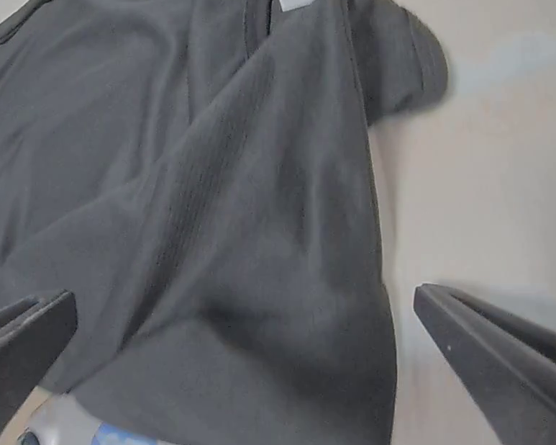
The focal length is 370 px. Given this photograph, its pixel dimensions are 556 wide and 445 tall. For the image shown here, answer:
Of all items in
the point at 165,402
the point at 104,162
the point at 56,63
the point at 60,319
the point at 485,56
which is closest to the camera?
the point at 60,319

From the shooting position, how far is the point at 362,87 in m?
0.12

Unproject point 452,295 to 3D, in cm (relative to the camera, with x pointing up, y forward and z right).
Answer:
(-2.0, 9.2, 4.3)

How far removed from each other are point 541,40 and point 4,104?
0.39m

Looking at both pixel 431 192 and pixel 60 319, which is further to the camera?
pixel 431 192

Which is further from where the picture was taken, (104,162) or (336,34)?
(104,162)

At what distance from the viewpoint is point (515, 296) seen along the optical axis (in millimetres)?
99

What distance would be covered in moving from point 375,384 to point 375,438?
0.053ft

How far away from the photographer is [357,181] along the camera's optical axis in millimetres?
116

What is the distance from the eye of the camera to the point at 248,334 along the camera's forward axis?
0.13m

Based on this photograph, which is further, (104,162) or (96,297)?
(104,162)

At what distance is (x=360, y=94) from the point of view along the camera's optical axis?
119mm

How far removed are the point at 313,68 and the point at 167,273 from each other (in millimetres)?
90

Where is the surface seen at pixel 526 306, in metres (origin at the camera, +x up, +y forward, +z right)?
(-0.027, 0.098, 0.069)

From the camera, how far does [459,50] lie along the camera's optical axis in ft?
0.38

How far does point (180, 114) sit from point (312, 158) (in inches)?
3.18

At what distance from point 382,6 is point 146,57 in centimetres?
13.7

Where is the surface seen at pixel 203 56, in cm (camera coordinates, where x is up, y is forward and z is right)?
(7.8, 16.3, -3.5)

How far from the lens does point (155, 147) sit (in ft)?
0.55

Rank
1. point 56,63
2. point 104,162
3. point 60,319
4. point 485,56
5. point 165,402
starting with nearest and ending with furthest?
point 60,319 → point 485,56 → point 165,402 → point 104,162 → point 56,63

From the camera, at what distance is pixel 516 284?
0.10 m

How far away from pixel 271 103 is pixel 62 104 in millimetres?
183

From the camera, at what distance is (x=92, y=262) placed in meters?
0.17
